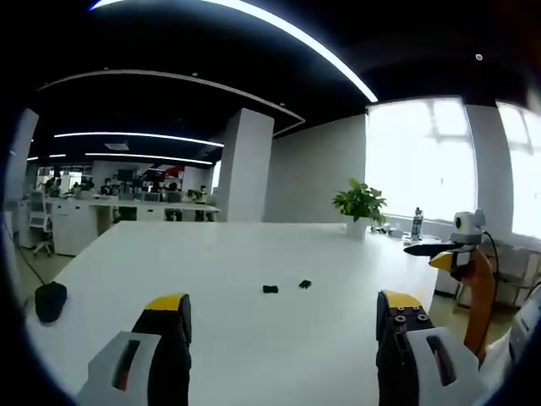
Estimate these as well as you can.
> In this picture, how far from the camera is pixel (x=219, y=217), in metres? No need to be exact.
Around 3.21m.
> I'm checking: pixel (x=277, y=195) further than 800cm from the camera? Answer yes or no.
No.
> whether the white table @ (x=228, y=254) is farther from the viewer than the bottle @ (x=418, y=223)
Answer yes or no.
No.
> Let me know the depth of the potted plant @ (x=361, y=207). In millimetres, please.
Around 1029mm.
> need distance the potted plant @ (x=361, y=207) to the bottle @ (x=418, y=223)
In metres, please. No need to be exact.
Around 0.53m.
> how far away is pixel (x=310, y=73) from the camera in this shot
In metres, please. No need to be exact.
Around 1.96m.
